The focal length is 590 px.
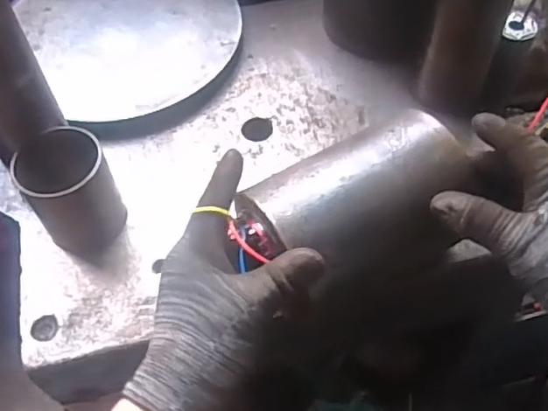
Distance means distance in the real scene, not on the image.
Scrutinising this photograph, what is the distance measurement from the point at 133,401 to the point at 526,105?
1.954 ft

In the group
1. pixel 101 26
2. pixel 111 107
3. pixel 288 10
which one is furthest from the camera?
pixel 288 10

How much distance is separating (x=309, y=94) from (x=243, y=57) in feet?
0.30

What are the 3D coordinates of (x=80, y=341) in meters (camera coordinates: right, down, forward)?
(-0.152, 0.107, 0.461)

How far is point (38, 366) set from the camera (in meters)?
0.45

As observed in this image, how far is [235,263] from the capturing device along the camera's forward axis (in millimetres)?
383

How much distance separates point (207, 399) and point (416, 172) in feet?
0.66

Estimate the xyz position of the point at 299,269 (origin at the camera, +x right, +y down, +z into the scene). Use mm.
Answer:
(16, 39, 359)

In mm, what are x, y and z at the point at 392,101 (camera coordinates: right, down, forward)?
(119, -104, 590)

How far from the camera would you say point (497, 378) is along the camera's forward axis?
0.80 m

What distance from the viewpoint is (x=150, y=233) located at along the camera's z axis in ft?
1.80

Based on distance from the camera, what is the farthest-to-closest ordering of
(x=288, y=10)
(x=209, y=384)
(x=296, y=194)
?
(x=288, y=10) > (x=296, y=194) > (x=209, y=384)

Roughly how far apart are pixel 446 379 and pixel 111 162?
1.830ft

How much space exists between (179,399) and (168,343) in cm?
3.3

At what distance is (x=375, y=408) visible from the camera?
31.26 inches

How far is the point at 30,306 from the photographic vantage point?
47.9cm

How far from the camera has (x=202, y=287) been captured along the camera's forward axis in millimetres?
359

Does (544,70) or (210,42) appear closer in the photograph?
(210,42)

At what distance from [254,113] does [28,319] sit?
0.924 ft

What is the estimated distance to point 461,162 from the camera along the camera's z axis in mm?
414

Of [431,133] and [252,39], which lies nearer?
[431,133]

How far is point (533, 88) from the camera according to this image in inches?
27.96

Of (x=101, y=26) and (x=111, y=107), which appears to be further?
(x=101, y=26)
